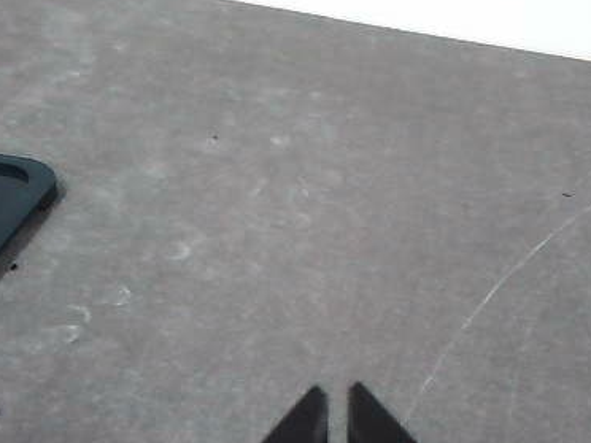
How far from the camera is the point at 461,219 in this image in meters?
0.410

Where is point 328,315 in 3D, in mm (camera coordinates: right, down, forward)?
(15, 42, 322)

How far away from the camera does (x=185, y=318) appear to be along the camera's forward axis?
0.309 metres

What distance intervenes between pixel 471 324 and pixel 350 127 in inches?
8.08

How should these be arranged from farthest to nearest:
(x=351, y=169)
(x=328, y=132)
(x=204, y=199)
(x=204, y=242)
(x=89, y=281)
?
(x=328, y=132)
(x=351, y=169)
(x=204, y=199)
(x=204, y=242)
(x=89, y=281)

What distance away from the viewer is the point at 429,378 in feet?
0.971

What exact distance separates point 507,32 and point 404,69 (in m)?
0.140

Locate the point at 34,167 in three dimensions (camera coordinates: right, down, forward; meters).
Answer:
(-0.135, -0.028, 0.381)

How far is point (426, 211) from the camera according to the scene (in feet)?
1.350

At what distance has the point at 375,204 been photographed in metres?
0.413

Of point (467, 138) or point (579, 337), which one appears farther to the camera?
point (467, 138)

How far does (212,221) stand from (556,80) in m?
0.403

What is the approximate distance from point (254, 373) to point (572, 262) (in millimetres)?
199

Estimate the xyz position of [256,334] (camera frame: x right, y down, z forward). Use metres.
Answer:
(-0.017, 0.048, 0.306)

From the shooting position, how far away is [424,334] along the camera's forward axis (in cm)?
32.0

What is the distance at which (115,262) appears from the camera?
0.336m

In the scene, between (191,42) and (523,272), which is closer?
(523,272)

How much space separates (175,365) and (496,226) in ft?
0.697

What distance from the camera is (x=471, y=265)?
1.217 ft

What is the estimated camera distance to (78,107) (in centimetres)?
46.6

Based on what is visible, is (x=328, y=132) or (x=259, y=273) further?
(x=328, y=132)

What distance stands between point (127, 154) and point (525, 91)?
1.149ft

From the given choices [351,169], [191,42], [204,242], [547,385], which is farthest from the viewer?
[191,42]
